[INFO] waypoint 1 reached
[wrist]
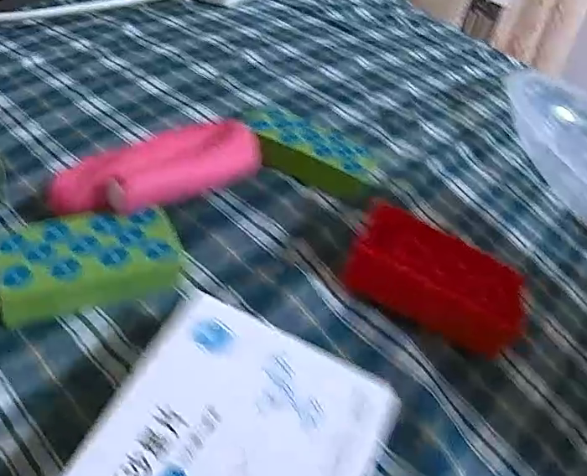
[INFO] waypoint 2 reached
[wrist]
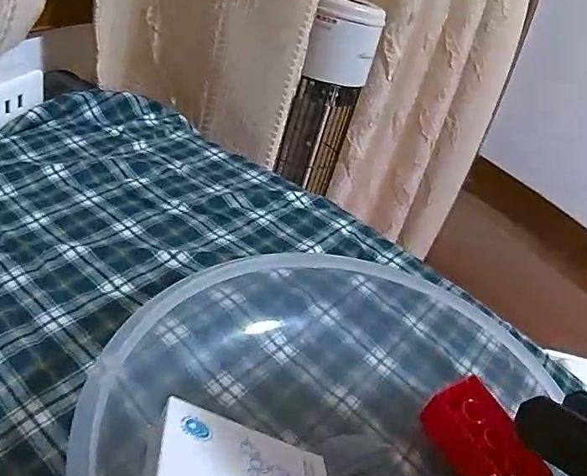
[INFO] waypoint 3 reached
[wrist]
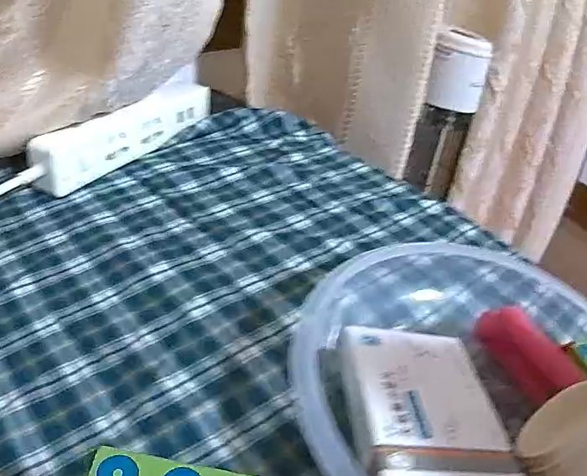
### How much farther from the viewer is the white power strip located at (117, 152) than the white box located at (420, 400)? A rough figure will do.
The white power strip located at (117, 152) is farther by 199 mm.

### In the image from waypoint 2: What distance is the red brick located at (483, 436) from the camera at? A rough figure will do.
About 207 mm.

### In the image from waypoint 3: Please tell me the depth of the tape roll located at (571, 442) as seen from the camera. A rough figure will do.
Looks like 186 mm.

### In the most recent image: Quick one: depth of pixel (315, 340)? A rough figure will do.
The depth is 229 mm.

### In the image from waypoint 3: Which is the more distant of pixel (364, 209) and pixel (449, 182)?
It would be pixel (449, 182).

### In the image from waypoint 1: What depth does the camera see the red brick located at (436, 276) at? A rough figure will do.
Roughly 175 mm from the viewpoint.

